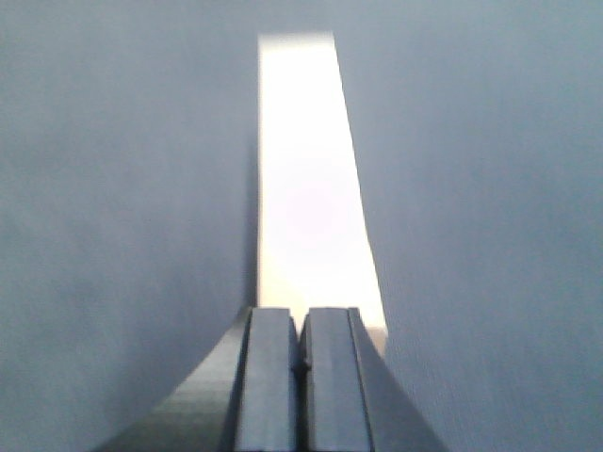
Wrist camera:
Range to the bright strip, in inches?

8.3 inches

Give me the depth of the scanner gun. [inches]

Not in this picture

